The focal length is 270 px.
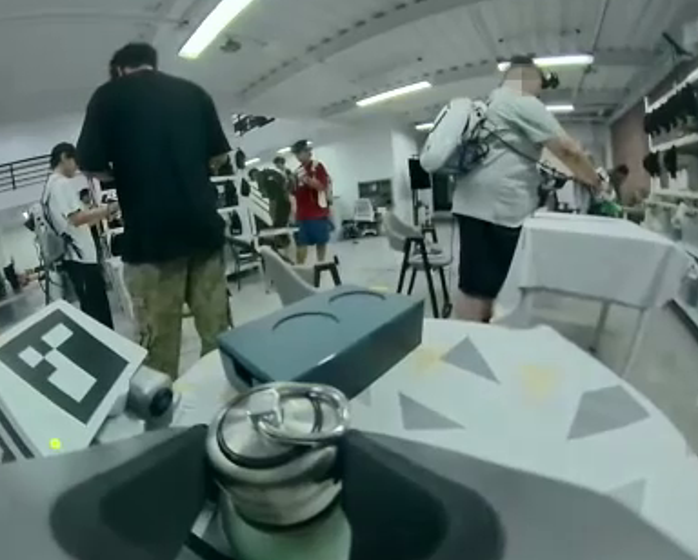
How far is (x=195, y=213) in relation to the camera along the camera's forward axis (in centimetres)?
90.9

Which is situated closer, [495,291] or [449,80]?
[495,291]

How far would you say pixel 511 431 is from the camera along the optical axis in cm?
23.1

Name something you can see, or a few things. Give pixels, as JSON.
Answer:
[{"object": "steel lid", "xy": [279, 455]}]

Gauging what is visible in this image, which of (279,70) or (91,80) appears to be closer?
(91,80)

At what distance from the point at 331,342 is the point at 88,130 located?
1.137 metres

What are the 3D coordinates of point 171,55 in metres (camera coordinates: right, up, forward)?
(-1.784, 2.572, 2.134)

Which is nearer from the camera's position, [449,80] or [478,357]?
[478,357]

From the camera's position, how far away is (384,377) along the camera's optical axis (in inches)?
12.87

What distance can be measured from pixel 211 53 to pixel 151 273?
3.153 meters

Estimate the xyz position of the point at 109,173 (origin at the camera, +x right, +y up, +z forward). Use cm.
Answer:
(-86.3, 42.4, 73.8)

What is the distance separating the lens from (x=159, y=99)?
74.3cm

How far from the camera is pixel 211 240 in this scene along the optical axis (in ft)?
3.241

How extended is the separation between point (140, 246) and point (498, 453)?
111.1 centimetres

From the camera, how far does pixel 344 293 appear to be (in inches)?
16.57

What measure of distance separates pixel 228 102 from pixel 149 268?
408.5 cm

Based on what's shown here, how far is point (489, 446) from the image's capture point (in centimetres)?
21.9

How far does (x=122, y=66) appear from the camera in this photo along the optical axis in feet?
2.218
